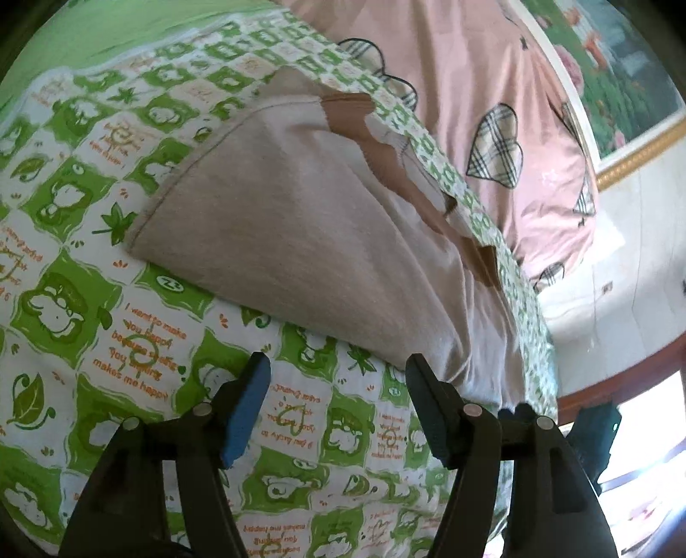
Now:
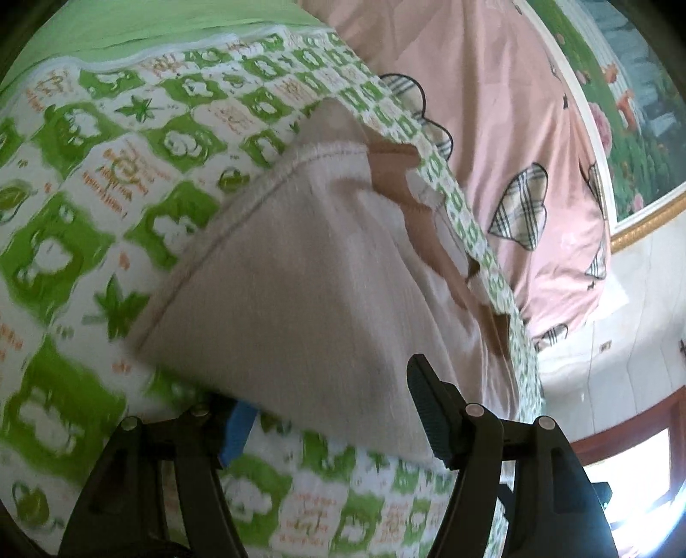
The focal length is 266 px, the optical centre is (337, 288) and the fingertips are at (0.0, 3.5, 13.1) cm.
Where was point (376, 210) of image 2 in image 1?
[333, 146]
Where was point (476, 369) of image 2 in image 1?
[455, 283]
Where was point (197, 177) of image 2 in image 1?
[177, 134]
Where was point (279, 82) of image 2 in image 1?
[239, 60]
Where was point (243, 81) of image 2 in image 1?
[207, 64]
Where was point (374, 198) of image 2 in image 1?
[329, 136]
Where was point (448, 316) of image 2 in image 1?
[417, 232]
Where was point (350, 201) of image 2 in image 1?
[305, 138]
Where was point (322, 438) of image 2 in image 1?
[300, 332]
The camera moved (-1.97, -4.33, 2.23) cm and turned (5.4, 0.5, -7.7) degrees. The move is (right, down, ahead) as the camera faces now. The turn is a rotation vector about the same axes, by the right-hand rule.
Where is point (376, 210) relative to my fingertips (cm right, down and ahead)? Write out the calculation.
Same point in image 1: (333, 146)
Lens distortion: too large to triangulate
Estimated depth ≈ 18.6 cm
Right of the camera ≈ 2.8 cm
Down from the camera ≈ -5.6 cm
Offset = (right, down, depth) − fingertips = (2.8, -5.6, 18.6) − (0.0, 3.5, 13.1) = (2.8, -9.1, 5.5) cm
Would the fingertips close on that exact spot? no
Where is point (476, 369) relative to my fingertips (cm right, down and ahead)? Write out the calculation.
Same point in image 1: (455, 283)
Lens distortion: too large to triangulate
Estimated depth ≈ 22.8 cm
Right of the camera ≈ 13.7 cm
Down from the camera ≈ 8.0 cm
Offset = (right, down, depth) − fingertips = (13.7, 8.0, 22.8) − (0.0, 3.5, 13.1) = (13.7, 4.5, 9.7) cm
Would the fingertips close on that exact spot? no
